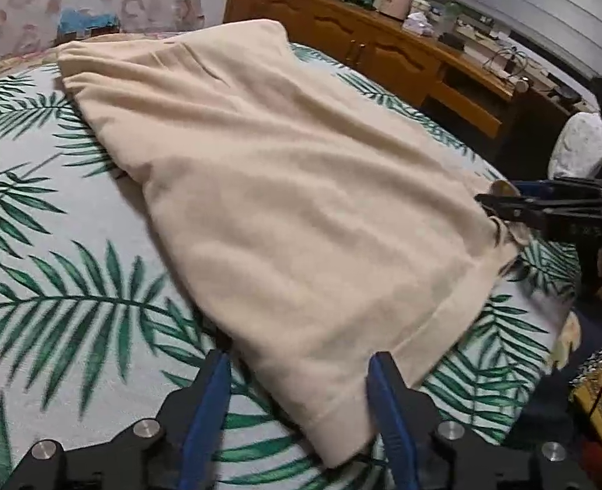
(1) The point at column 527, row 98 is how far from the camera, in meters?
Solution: Roughly 0.632 m.
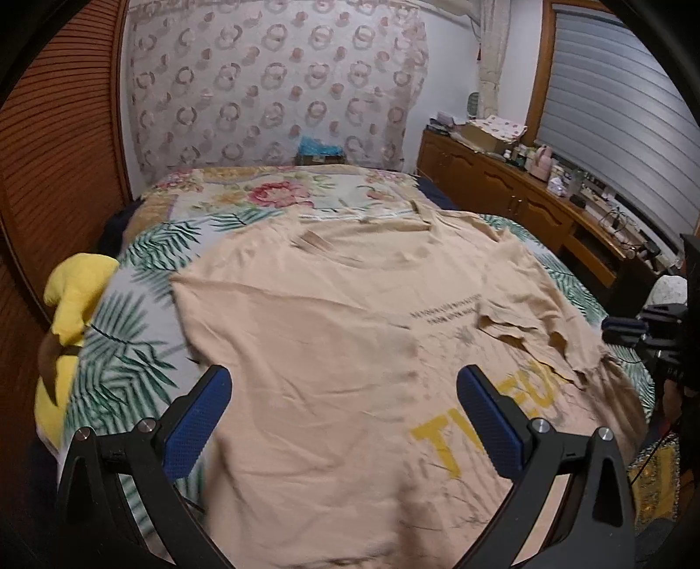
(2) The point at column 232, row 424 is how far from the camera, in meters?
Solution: Roughly 0.143 m.
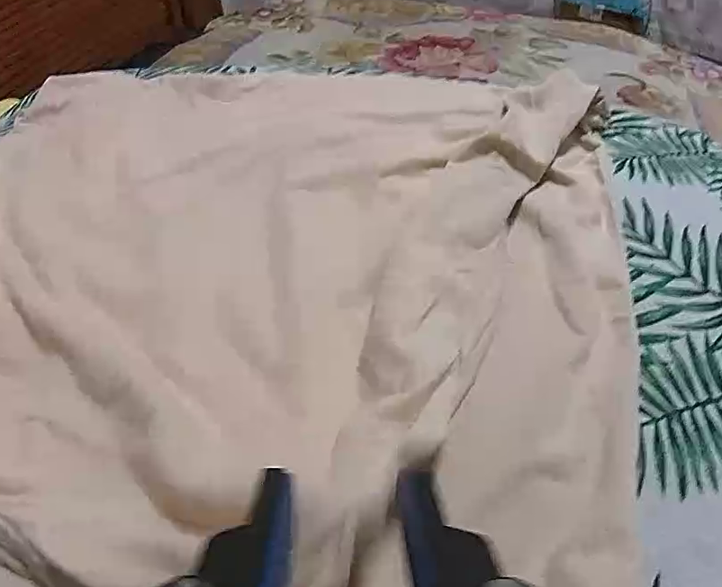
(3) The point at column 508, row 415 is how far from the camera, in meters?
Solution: Roughly 0.209 m.
